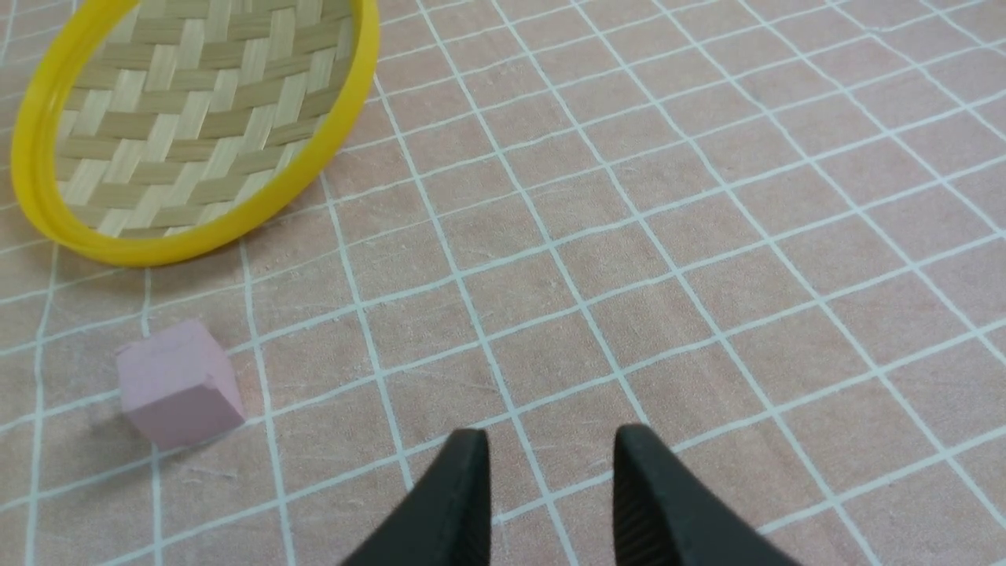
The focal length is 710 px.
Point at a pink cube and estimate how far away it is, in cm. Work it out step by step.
Location: (183, 407)
Edges: (154, 334), (200, 442)
Size in the image = √((200 − 154)² + (442 − 334)²) = 117 px
Physical size ≈ 4.8 cm
Distance from the camera = focal length × physical size ÷ size in the image = 710 × 4.8 ÷ 117 = 29.1 cm
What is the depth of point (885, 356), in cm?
29.1
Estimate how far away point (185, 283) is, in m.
0.354
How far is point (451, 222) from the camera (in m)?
0.362
